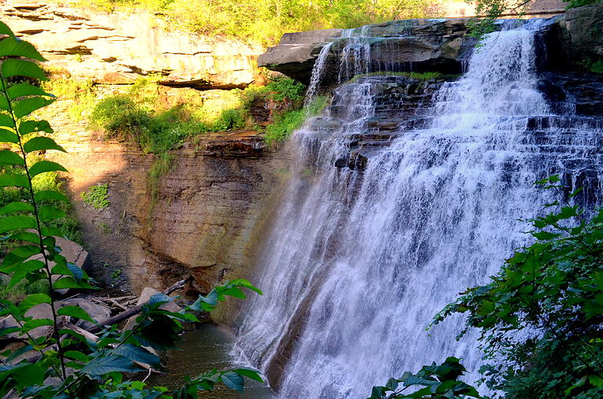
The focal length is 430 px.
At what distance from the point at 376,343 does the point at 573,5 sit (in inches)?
458

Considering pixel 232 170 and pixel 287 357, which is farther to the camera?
pixel 232 170

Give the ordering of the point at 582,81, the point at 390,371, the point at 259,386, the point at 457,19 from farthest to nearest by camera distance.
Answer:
the point at 457,19, the point at 582,81, the point at 259,386, the point at 390,371

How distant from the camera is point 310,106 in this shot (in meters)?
14.2

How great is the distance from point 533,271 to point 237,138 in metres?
11.6

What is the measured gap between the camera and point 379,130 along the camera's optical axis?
1071cm

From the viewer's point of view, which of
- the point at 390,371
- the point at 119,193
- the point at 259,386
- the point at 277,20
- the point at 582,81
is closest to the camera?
the point at 390,371

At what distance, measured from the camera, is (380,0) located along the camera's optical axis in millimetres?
21418

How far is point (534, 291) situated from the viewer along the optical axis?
2.79m

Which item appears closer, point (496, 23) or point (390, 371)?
point (390, 371)

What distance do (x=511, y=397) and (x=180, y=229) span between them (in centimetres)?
1192

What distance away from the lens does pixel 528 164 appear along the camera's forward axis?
24.4 feet

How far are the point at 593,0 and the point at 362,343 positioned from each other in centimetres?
1193

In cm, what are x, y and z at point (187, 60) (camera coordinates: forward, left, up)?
(1741, 459, 559)

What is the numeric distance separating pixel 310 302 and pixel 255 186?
203 inches

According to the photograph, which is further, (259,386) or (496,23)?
(496,23)

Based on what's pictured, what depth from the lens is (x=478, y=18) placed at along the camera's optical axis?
1271 centimetres

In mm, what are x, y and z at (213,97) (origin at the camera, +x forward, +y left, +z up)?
(17603, 3585, 4179)

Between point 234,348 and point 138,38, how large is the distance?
519 inches

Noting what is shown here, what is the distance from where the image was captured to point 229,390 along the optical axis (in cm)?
800

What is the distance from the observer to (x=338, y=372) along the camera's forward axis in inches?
287

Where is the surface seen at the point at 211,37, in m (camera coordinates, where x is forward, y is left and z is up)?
(17.86, 3.71, 6.73)

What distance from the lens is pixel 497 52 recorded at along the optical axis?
1199cm
